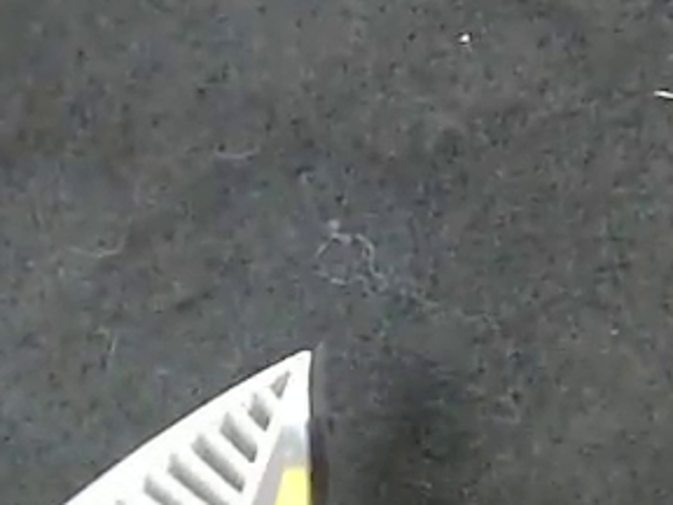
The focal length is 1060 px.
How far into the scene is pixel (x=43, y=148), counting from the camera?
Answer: 142 millimeters
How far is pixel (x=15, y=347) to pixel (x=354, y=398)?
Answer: 45 millimeters
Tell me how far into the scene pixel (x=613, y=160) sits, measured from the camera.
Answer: 139 millimeters
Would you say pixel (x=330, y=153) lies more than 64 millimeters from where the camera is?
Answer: yes
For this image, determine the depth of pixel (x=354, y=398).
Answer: 140 millimeters
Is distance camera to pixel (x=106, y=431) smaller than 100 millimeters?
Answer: no
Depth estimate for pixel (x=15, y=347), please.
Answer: 142 millimeters
